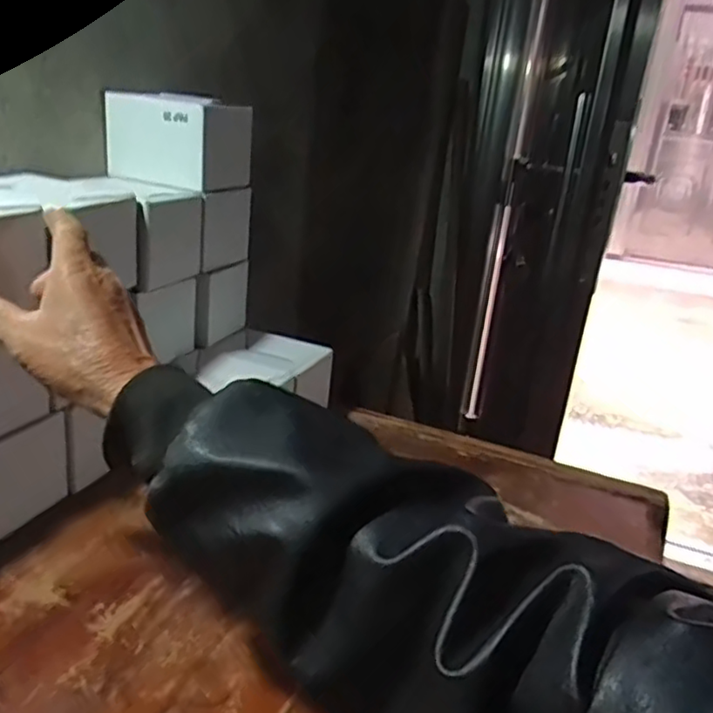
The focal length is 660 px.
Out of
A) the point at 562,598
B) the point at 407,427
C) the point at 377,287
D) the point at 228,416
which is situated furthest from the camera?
the point at 377,287

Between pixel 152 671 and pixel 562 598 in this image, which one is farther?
pixel 152 671

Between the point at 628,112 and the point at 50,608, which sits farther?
the point at 628,112

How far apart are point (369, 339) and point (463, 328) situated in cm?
37.6

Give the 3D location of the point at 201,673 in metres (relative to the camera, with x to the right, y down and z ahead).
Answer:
(-0.096, 0.197, 0.409)

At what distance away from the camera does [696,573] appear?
1.95 metres

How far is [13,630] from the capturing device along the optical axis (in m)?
0.43

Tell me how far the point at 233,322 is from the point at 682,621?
0.58 meters

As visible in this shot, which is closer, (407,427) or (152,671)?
(152,671)

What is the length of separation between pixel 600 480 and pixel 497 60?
3.842 ft

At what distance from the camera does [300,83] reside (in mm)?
1023

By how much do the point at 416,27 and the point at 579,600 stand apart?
4.162ft

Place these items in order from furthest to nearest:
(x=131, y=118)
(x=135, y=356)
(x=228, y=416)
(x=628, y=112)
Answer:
(x=628, y=112) → (x=131, y=118) → (x=135, y=356) → (x=228, y=416)

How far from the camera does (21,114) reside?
0.58m

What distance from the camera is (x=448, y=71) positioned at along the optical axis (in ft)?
4.95

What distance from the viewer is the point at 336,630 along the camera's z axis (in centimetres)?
32.1

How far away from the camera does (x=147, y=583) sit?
0.48m

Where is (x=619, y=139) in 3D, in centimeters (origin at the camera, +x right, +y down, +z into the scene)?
(38.1, -31.4, 95.1)

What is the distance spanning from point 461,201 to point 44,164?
1.20 m

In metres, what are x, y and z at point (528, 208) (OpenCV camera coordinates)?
(0.286, -0.246, 1.091)

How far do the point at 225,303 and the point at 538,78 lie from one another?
1.12m

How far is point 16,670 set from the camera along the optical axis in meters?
0.40

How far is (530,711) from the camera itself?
0.866ft
